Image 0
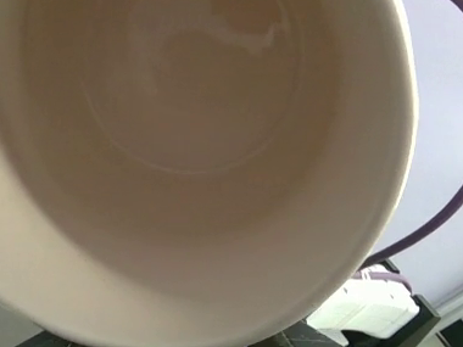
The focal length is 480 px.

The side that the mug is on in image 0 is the left.
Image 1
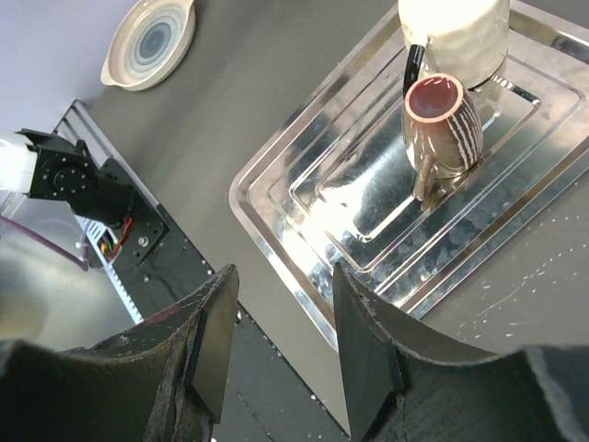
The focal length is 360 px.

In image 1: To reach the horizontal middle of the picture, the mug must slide left.
